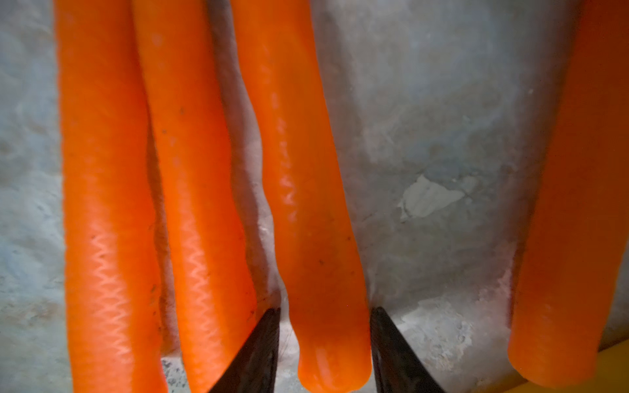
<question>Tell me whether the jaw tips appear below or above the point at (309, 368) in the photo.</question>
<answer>above</answer>
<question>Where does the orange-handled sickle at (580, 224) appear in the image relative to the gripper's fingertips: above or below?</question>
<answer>above</answer>
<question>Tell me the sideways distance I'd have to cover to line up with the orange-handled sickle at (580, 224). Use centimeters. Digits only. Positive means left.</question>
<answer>-7.8</answer>
